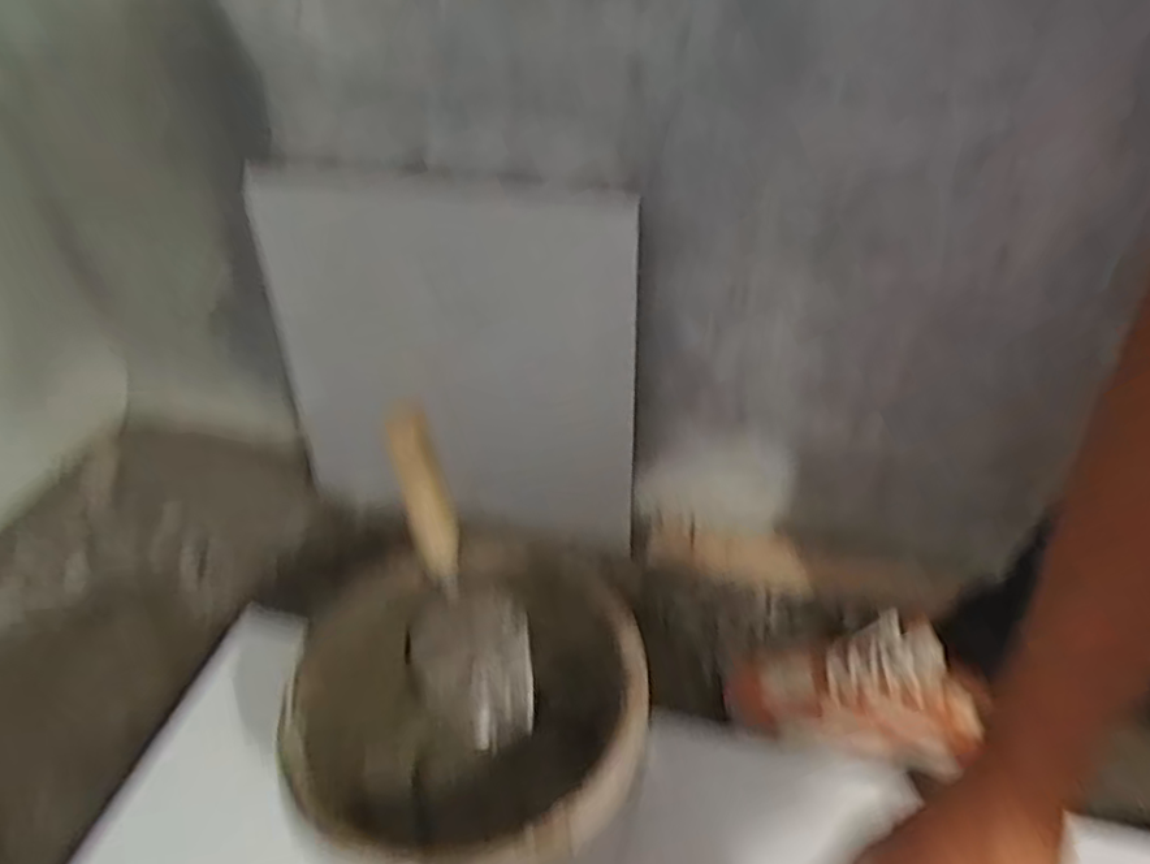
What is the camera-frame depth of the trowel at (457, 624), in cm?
62.5
